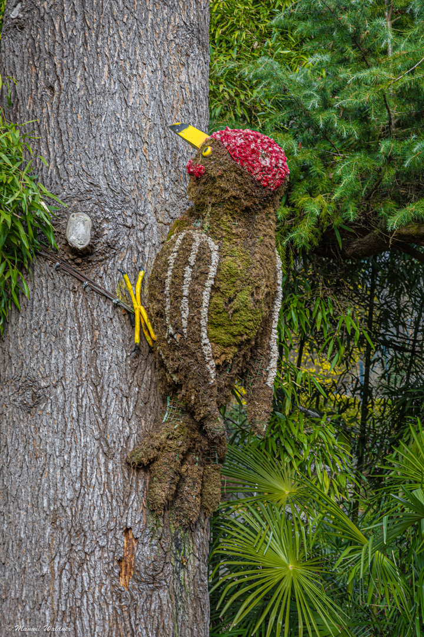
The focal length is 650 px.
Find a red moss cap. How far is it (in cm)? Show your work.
Position in the image: (256, 154)
Edge pixels: (217, 130), (285, 177)
Span in pixels = √((285 − 217)² + (177 − 130)²) = 83 px
Physical span ≈ 35.6 cm
Distance = focal length × physical span / span in pixels = 650 × 35.6 / 83 = 278.8 cm
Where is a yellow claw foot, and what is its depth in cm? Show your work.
Position in the image: (139, 310)
Edge pixels: (122, 270), (151, 347)
Span in pixels = √((151 − 122)² + (347 − 270)²) = 82 px
Physical span ≈ 36.0 cm
Distance = focal length × physical span / span in pixels = 650 × 36.0 / 82 = 285.4 cm
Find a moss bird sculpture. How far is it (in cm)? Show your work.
Position in the image: (214, 315)
Edge pixels: (182, 522), (245, 130)
Span in pixels = √((245 − 182)² + (522 − 130)²) = 397 px
Physical span ≈ 170.3 cm
Distance = focal length × physical span / span in pixels = 650 × 170.3 / 397 = 278.8 cm
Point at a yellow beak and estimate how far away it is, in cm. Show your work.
Position in the image: (189, 134)
Edge pixels: (172, 124), (202, 141)
Span in pixels = √((202 − 172)² + (141 − 124)²) = 34 px
Physical span ≈ 15.7 cm
Distance = focal length × physical span / span in pixels = 650 × 15.7 / 34 = 300.1 cm
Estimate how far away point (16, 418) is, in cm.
282.4
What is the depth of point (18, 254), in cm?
287.9
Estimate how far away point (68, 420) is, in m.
2.783
